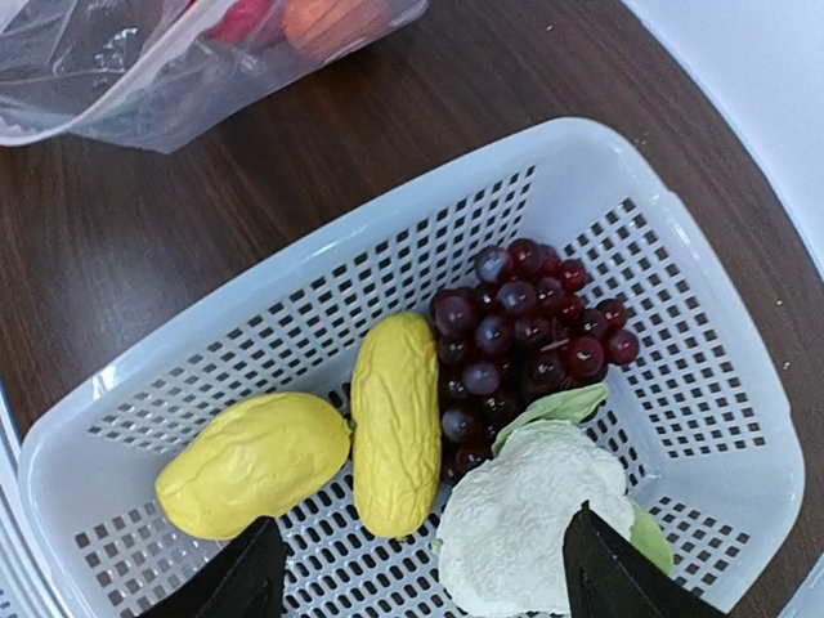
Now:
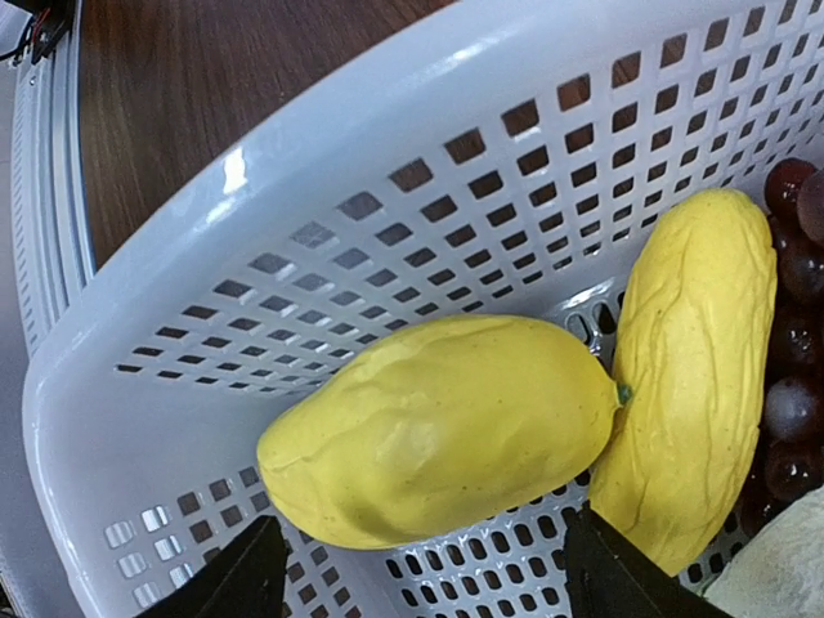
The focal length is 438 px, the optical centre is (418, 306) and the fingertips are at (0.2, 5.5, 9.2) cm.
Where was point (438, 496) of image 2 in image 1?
[261, 482]
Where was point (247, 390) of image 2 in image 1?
[148, 449]
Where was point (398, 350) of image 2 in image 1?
[233, 414]
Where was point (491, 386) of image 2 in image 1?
[280, 425]
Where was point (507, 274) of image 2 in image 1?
[286, 371]
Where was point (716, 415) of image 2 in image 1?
[399, 429]
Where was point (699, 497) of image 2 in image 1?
[402, 472]
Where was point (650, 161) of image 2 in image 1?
[349, 308]
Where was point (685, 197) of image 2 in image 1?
[380, 320]
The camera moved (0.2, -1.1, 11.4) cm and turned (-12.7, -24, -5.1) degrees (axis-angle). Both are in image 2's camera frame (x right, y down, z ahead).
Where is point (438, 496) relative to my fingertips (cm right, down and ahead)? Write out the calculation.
Match in image 1: (261, 482)
Lens distortion: too large to triangulate
Depth by eye ≈ 9.7 cm
Right of the camera ≈ 0.5 cm
Down from the camera ≈ 4.5 cm
Offset = (right, down, depth) - fingertips = (0.5, 4.5, 9.7) - (0.2, 5.5, 9.2) = (0.3, -1.0, 0.5) cm
Between the fingers? maybe
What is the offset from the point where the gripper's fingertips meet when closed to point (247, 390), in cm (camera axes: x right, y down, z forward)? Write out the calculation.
Match in image 1: (148, 449)
Lens distortion: too large to triangulate
Depth by eye ≈ 13.4 cm
Right of the camera ≈ -5.6 cm
Down from the camera ≈ 2.8 cm
Offset = (right, down, depth) - fingertips = (-5.6, 2.8, 13.4) - (0.2, 5.5, 9.2) = (-5.8, -2.7, 4.2) cm
Between the fingers? no
